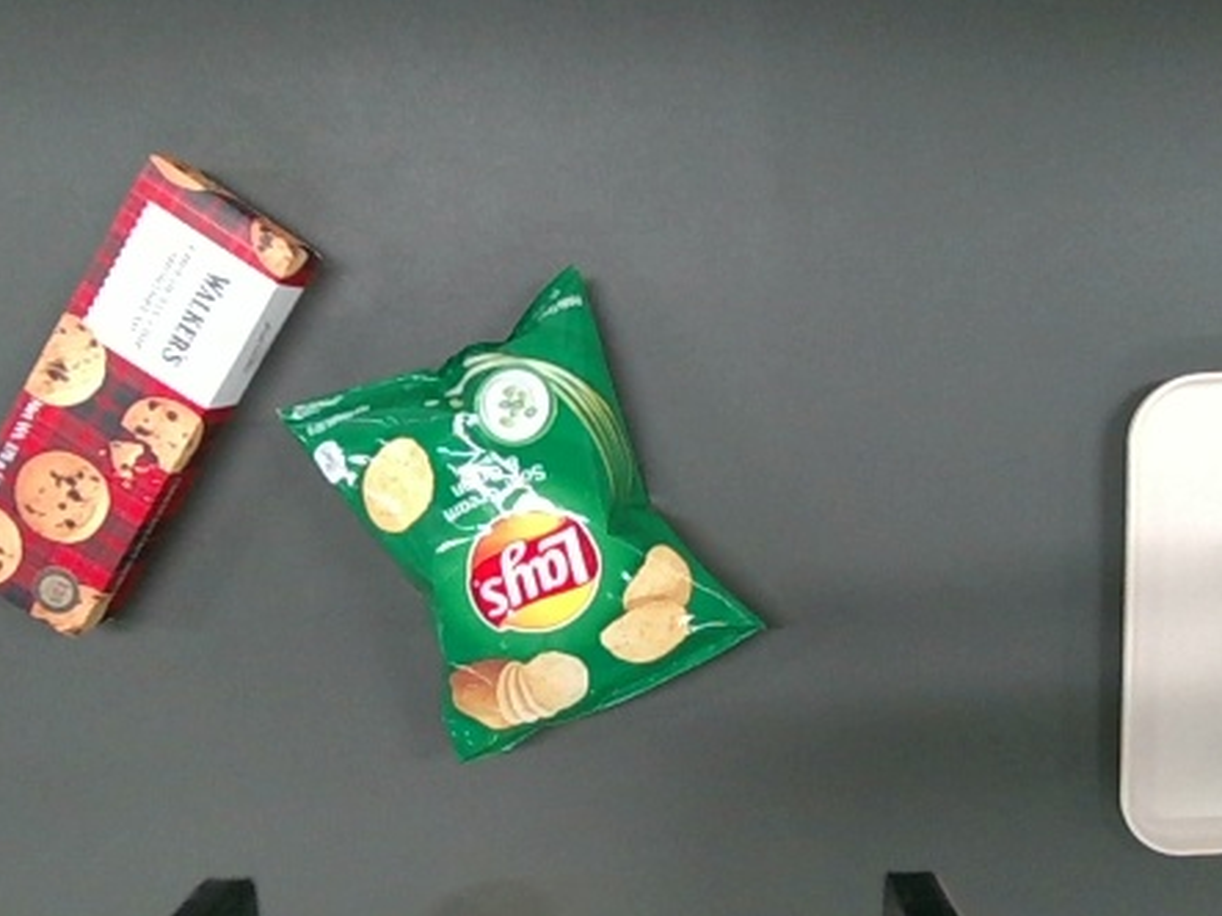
Input: Tell me if the box would slide into a 4.6 centimeters opening without touching the sides. Return a boolean.
Output: False
Input: wondering how long the box is
Report lengths in cm.
Output: Approximately 22.3 centimeters
